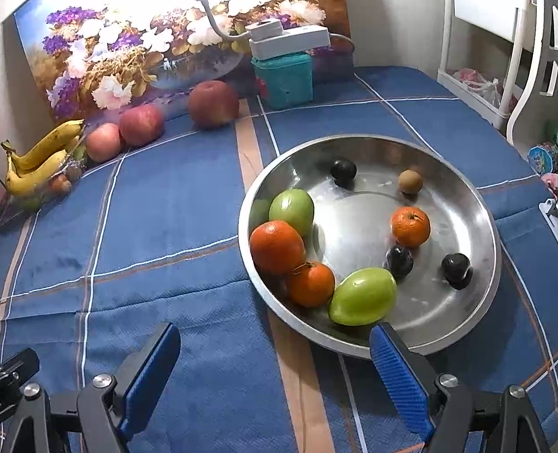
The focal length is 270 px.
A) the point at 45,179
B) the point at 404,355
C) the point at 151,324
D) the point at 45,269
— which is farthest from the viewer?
the point at 45,179

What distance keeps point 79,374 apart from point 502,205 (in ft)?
1.612

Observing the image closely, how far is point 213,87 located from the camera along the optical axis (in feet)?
1.152

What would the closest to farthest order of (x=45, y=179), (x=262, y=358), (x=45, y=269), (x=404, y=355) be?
(x=404, y=355) → (x=262, y=358) → (x=45, y=269) → (x=45, y=179)

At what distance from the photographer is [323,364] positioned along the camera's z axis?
174 millimetres

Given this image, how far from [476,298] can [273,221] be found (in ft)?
0.551

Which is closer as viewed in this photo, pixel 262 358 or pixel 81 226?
pixel 262 358

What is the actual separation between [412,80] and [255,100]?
326mm

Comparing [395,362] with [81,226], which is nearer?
[395,362]

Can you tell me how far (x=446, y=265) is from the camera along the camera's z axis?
0.197m

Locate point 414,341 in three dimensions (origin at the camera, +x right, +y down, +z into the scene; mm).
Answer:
(95, 78, 160)

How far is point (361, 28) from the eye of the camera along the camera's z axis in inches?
17.27

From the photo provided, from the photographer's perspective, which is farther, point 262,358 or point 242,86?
point 242,86

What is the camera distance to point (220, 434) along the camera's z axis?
0.147m

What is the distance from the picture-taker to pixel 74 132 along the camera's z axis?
0.336m

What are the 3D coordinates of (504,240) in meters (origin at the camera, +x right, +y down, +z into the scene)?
(0.239, 0.007, 0.211)

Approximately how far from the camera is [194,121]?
0.380 m

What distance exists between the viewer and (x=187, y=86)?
410mm

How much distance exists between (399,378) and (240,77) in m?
0.477

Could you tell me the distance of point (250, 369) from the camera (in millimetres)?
177

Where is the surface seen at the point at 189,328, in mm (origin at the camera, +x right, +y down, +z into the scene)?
(-74, 83, 202)

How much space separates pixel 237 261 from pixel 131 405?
181mm

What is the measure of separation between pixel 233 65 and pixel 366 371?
0.469 meters
